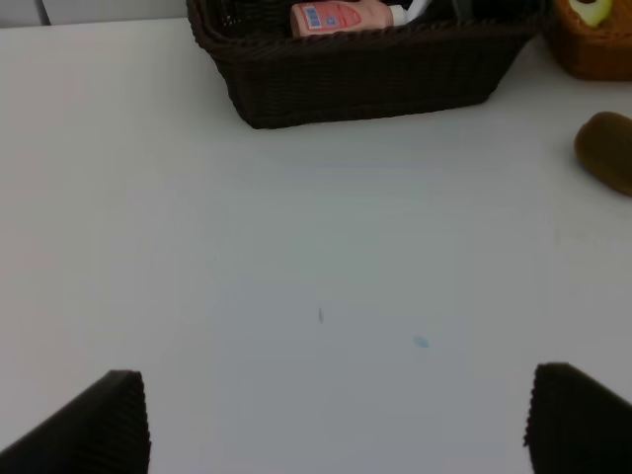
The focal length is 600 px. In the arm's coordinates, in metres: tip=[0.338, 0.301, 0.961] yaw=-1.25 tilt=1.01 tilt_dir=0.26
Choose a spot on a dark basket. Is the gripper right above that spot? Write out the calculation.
Dark basket: pixel (366, 79)
Spot straight below the gripper: below the picture
Offset right in the picture ≈ 0.060 m
Offset up in the picture ≈ 0.356 m
Picture right, in the arm's axes = (cos(yaw), sin(yaw)) = (cos(-1.25), sin(-1.25)) = (0.315, -0.949)
Picture up, in the arm's axes = (-sin(yaw), cos(yaw)) = (0.949, 0.315)
Move = offset right * picture right + offset up * picture up = 0.060 * (0.315, -0.949) + 0.356 * (0.949, 0.315) = (0.357, 0.055) m
Goal = tip + move = (0.338, 0.301) + (0.357, 0.055) = (0.695, 0.356) m
Distance to move = sqrt(0.357^2 + 0.055^2) = 0.361 m
Lined up (within 0.02 m)? 0.361 >= 0.02, so no
